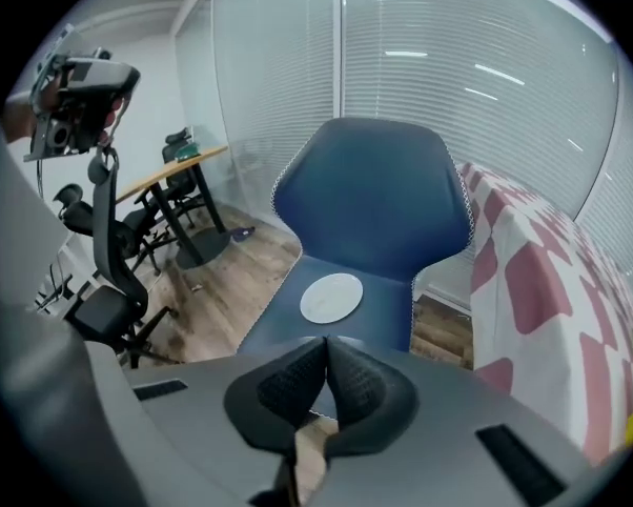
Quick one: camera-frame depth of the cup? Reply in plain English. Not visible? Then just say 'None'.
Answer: None
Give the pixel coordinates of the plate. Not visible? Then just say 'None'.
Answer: x=331, y=299
